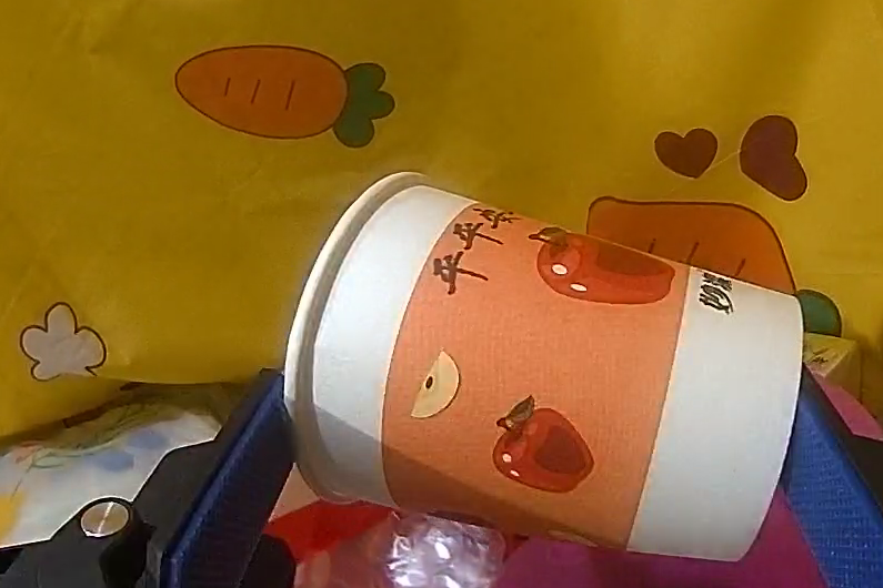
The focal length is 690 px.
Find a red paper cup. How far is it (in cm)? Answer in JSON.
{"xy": [511, 371], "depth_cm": 10.5}
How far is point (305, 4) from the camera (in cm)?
48.8
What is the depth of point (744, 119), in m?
0.36
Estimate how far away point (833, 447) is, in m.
0.09
